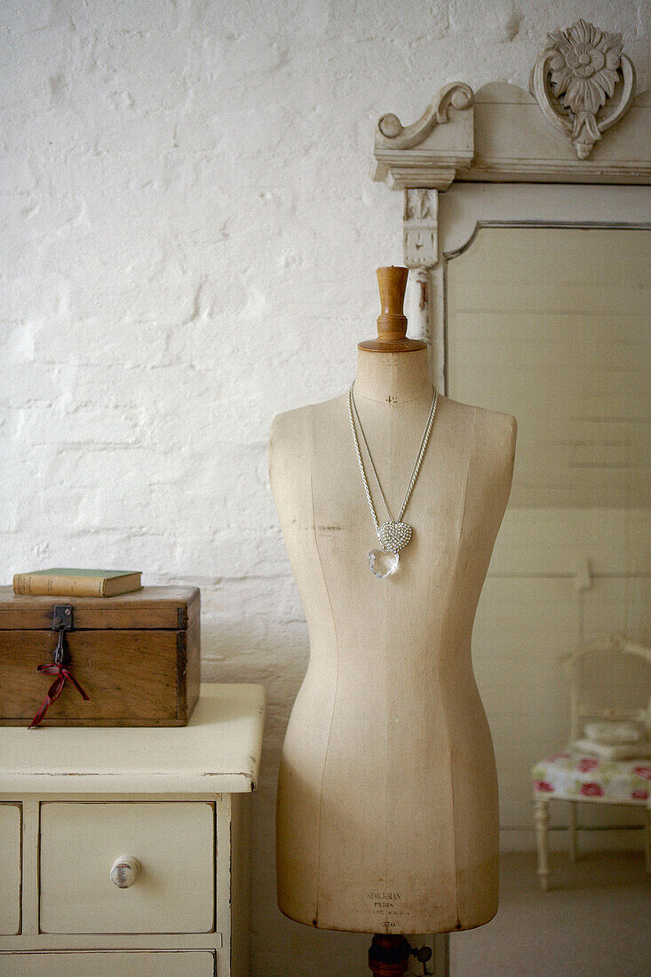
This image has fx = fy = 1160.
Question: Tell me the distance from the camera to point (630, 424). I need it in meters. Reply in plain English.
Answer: Point (630, 424) is at a depth of 1.86 m.

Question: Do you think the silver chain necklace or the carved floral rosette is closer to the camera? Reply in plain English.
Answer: In the depth comparison of the silver chain necklace and the carved floral rosette, the closer one is the silver chain necklace.

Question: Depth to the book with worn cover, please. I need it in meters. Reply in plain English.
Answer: In camera coordinates, the book with worn cover has a depth of 1.64 m.

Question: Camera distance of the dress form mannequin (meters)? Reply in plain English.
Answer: The camera's distance to the dress form mannequin comes out to 1.49 m.

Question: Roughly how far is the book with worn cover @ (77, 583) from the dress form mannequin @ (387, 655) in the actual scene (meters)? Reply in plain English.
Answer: The dress form mannequin @ (387, 655) lies at a distance from the book with worn cover @ (77, 583) of about 0.46 m.

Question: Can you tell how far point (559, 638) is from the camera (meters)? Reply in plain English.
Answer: The camera depth at point (559, 638) is 1.86 m.

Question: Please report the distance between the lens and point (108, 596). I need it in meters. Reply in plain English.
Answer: The picture puts point (108, 596) at a depth of 1.64 m.

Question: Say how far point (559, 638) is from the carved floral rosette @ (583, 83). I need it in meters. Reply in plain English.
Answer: Taking depth into account, point (559, 638) and the carved floral rosette @ (583, 83) are 0.88 m apart.

